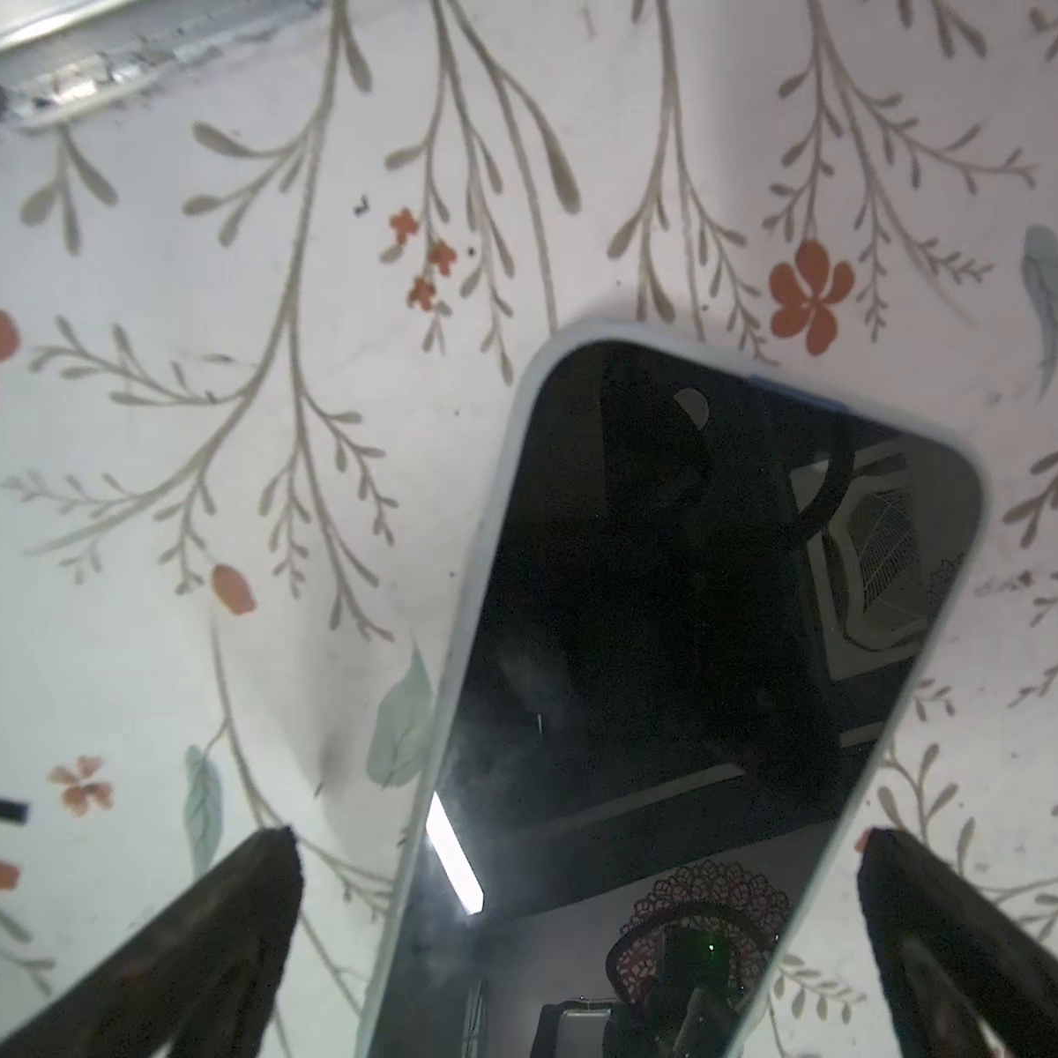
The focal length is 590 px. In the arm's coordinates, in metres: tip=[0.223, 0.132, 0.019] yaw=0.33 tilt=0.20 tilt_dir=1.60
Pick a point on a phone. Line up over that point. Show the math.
Phone: at (727, 538)
Going straight down, the gripper lands at: (569, 790)
Error right in the picture ≈ 0.027 m
Error up in the picture ≈ 0.045 m
Picture right, in the arm's axes = (cos(yaw), sin(yaw)) = (cos(0.33), sin(0.33)) = (0.946, 0.324)
Picture up, in the arm's axes = (-sin(yaw), cos(yaw)) = (-0.324, 0.946)
Move = error right × picture right + error up × picture up = 0.027 × (0.946, 0.324) + 0.045 × (-0.324, 0.946) = (0.011, 0.051) m
Goal = tip + move = (0.223, 0.132) + (0.011, 0.051) = (0.234, 0.183) m
Distance to move = √(0.011² + 0.051²) = 0.052 m
Lined up already (within 0.02 m)? 0.052 ≥ 0.02, so no
